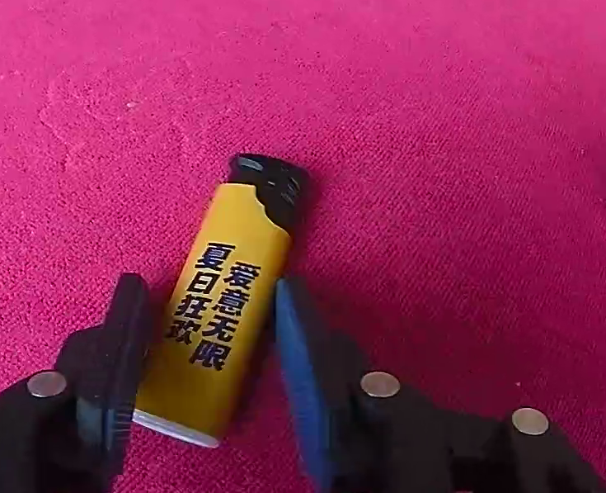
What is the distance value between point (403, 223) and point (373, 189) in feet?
0.046

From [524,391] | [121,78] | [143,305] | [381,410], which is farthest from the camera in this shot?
[121,78]

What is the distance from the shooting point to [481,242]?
0.490 ft

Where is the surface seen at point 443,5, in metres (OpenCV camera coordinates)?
(0.070, -0.108, 0.213)

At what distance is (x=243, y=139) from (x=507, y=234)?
90mm

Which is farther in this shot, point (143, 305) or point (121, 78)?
point (121, 78)

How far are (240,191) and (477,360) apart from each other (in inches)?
3.17

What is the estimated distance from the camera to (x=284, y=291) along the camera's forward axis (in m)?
0.117

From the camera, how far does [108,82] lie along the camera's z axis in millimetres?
164

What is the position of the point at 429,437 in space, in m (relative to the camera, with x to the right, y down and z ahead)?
(0.021, 0.030, 0.075)

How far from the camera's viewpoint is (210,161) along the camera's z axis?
15.2cm

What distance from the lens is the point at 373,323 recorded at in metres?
0.133

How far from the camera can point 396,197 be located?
0.504 ft

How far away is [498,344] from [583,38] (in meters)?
0.178

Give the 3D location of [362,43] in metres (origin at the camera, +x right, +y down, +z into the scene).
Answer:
(0.026, -0.079, 0.190)

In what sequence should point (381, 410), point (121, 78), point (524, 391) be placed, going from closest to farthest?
1. point (381, 410)
2. point (524, 391)
3. point (121, 78)

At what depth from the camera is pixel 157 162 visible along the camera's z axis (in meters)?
0.149

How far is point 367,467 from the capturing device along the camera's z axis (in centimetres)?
7.4

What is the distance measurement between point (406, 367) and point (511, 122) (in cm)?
10.5

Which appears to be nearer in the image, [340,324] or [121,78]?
[340,324]

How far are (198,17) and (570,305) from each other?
174mm

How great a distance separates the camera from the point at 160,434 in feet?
0.362

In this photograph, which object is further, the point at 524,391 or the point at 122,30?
the point at 122,30
